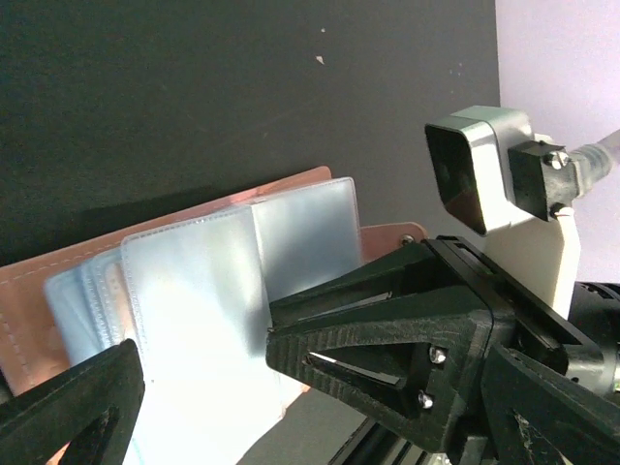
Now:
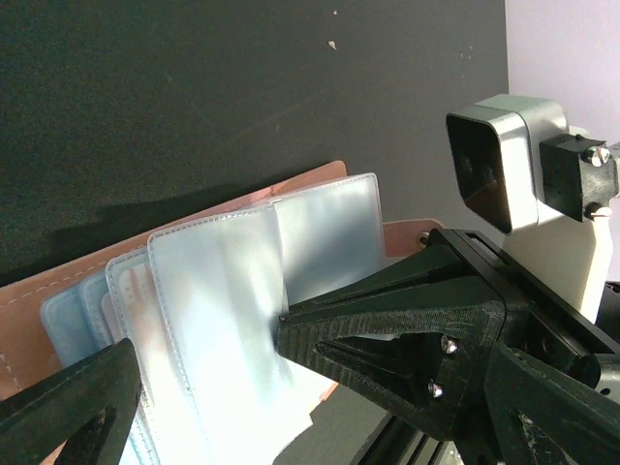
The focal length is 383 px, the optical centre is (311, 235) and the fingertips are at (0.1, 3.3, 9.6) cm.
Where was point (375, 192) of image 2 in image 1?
[352, 194]
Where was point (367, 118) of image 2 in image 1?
[353, 127]
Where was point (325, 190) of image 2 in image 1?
[307, 191]
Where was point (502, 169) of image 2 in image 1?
[474, 173]
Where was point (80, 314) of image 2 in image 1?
[80, 292]
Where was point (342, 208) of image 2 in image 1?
[324, 209]
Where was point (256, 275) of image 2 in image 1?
[232, 274]
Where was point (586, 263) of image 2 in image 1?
[556, 262]
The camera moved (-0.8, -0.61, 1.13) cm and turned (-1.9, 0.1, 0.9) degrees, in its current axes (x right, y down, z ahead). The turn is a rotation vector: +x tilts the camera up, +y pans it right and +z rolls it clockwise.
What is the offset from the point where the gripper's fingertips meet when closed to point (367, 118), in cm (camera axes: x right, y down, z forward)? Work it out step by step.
Match in image 1: (353, 127)
Lens distortion: small
With the camera's turn undone = (353, 127) rotated by (1.9, -0.1, -0.9) degrees = (351, 113)
Shift in x = 351 - 367 = -16 px
Pixels from centre = 351 - 311 = 40 px
Depth = (focal length × move right - pixels from centre × move ahead) / shift = (383 × (-0.8) - 40 × 1.13) / (-16) = (-306.4 - 45.2) / (-16) = -351.6 / (-16) = 22.0 cm
Right of the camera = (x - centre x) × depth / focal length = (367 - 311) × 22.0 / 383 = 3.2 cm
Down from the camera = (y - centre y) × depth / focal length = (118 - 235) × 22.0 / 383 = -6.7 cm
From the fingertips = (right, down, depth) - fingertips = (3.2, -6.7, 22.0) - (0.1, 3.3, 9.6) = (3.1, -10.0, 12.4) cm
Between the fingers? no
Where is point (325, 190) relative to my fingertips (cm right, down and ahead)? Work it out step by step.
Match in image 1: (307, 191)
Lens distortion: small
With the camera's turn undone = (307, 191) rotated by (1.9, -0.1, -0.9) degrees = (306, 178)
Shift in x = 306 - 325 = -19 px
Pixels from centre = 306 - 311 = -5 px
Depth = (focal length × move right - pixels from centre × move ahead) / shift = (383 × (-0.8) - (-5) × 1.13) / (-19) = (-306.4 - (-5.65)) / (-19) = -300.75 / (-19) = 15.8 cm
Right of the camera = (x - centre x) × depth / focal length = (325 - 311) × 15.8 / 383 = 0.6 cm
Down from the camera = (y - centre y) × depth / focal length = (190 - 235) × 15.8 / 383 = -1.9 cm
From the fingertips = (right, down, depth) - fingertips = (0.6, -1.9, 15.8) - (0.1, 3.3, 9.6) = (0.5, -5.2, 6.2) cm
Between the fingers? no
